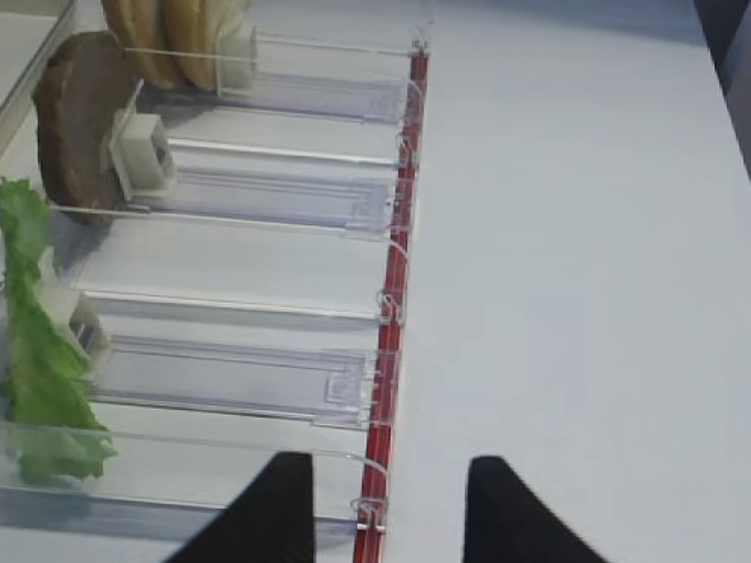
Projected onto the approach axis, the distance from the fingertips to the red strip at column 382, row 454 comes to 170mm.
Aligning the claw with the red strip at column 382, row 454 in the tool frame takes 6mm left and 93mm down.
